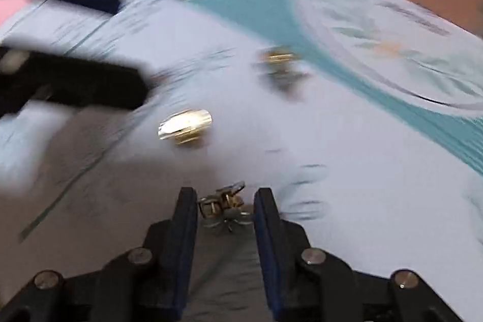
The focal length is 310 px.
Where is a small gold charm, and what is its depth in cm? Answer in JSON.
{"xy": [185, 126], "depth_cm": 15.7}
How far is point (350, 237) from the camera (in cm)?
11.9
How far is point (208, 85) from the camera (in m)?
0.18
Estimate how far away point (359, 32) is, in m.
0.19
